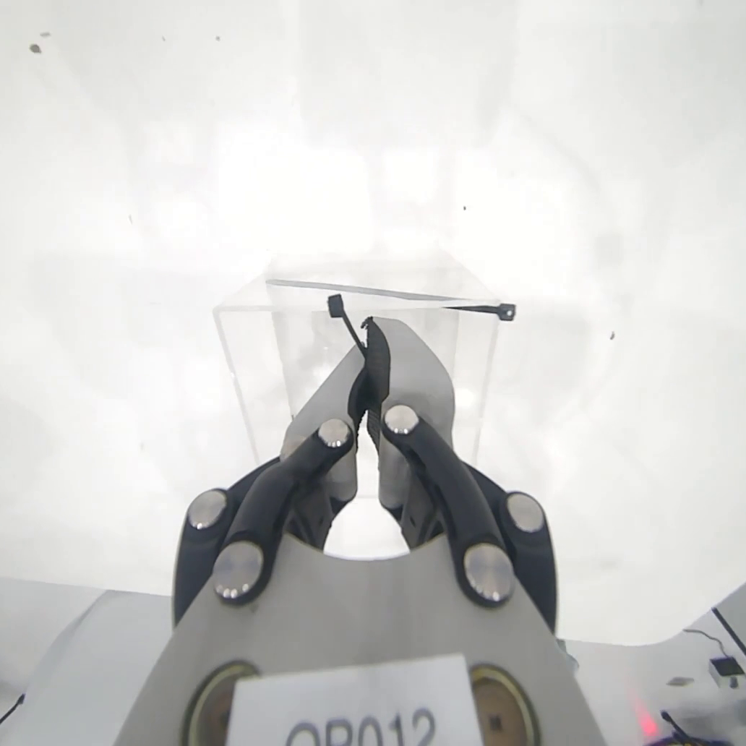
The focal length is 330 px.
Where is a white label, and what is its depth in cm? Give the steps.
Pixel: (418, 702)
Edges: (233, 700), (473, 700)
Span in the image = 473 − 233 = 240 px
Actual span ≈ 3.5 cm
Distance = focal length × actual span ÷ span in the image = 330 × 3.5 ÷ 240 = 4.8 cm
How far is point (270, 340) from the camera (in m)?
0.16
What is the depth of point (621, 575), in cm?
24.3
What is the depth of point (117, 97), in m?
0.11
